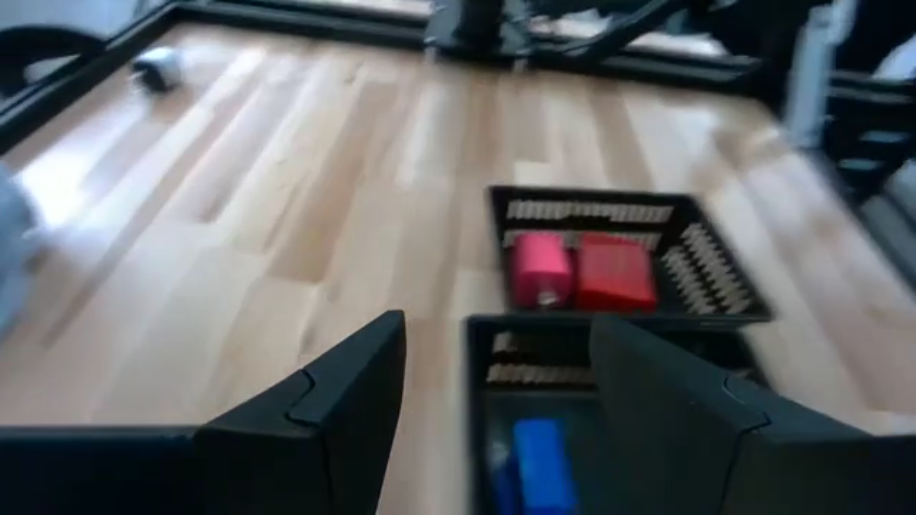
<question>How far must I translate sideways so my jaws align with the pink charger block? (Unit: cm) Round it.</question>
<answer>right 4</answer>
<question>How far forward must the end effector still travel before its fingertips draw level with the pink charger block? (Unit: cm) Round it. Number only.</question>
<answer>18</answer>
